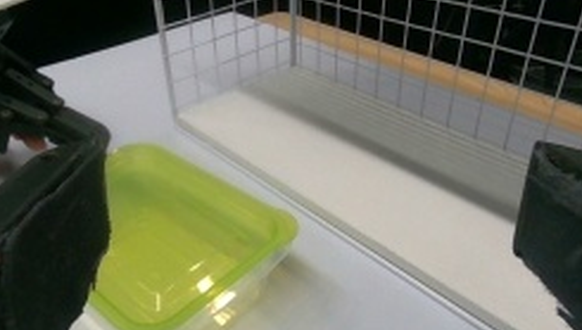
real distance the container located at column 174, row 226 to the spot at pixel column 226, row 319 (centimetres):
8.3
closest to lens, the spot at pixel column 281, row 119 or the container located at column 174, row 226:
container located at column 174, row 226
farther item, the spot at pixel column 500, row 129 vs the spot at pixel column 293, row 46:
spot at pixel column 293, row 46
